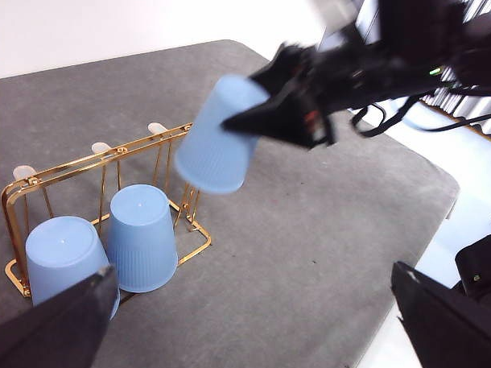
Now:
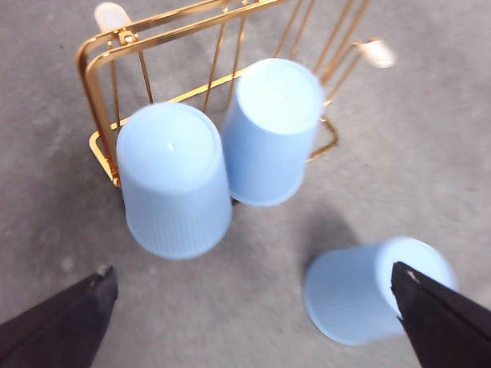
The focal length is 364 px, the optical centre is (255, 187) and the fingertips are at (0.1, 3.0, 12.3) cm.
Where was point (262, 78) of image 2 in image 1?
[128, 196]
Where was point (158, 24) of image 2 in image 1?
[55, 172]
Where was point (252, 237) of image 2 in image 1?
[143, 322]
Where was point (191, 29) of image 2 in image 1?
[80, 171]
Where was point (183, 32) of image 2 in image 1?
[73, 174]
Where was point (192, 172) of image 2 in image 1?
[78, 252]
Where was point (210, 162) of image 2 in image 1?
[90, 245]
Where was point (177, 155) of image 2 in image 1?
[66, 244]
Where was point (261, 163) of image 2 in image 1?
[134, 251]
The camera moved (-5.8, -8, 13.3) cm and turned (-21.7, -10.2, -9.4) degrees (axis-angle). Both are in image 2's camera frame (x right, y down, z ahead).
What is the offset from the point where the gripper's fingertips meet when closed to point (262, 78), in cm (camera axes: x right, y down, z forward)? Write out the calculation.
Same point in image 1: (128, 196)
Lens distortion: small
Without the rotation = (128, 196) rotated by (21.7, 10.2, 9.4) degrees = (203, 39)
Parallax in x = 203 - 262 = -59 px
Pixels from centre = 203 - 255 = -52 px
Depth = (focal length * move right - pixels from centre * move ahead) / parallax = (364 * (-5.8) - (-52) * 13.3) / (-59) = (-2111.2 - (-691.6)) / (-59) = -1419.6 / (-59) = 24.1 cm
Right of the camera = (x - centre x) * depth / focal length = (262 - 255) * 24.1 / 364 = 0.5 cm
Down from the camera = (y - centre y) * depth / focal length = (78 - 187) * 24.1 / 364 = -7.2 cm
From the fingertips = (right, down, depth) - fingertips = (0.5, -7.2, 24.1) - (0.1, 3.0, 12.3) = (0.4, -10.2, 11.8) cm
Between the fingers? no
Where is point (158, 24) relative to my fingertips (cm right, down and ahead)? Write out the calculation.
Same point in image 1: (55, 172)
Lens distortion: small
Without the rotation = (55, 172) rotated by (21.7, 10.2, 9.4) degrees = (133, 2)
Parallax in x = 133 - 158 = -25 px
Pixels from centre = 133 - 255 = -122 px
Depth = (focal length * move right - pixels from centre * move ahead) / parallax = (364 * (-5.8) - (-122) * 13.3) / (-25) = (-2111.2 - (-1622.6)) / (-25) = -488.6 / (-25) = 19.5 cm
Right of the camera = (x - centre x) * depth / focal length = (158 - 255) * 19.5 / 364 = -5.2 cm
Down from the camera = (y - centre y) * depth / focal length = (24 - 187) * 19.5 / 364 = -8.7 cm
From the fingertips = (right, down, depth) - fingertips = (-5.2, -8.7, 19.5) - (0.1, 3.0, 12.3) = (-5.3, -11.7, 7.2) cm
Between the fingers? no
